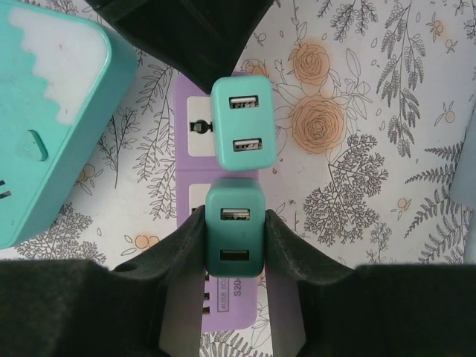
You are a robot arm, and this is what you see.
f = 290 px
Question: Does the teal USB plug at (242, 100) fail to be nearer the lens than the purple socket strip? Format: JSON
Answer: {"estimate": "no"}

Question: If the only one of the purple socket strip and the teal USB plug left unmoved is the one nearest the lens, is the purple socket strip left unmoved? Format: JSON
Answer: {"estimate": "no"}

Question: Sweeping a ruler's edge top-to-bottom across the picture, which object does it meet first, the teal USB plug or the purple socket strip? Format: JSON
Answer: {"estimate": "the teal USB plug"}

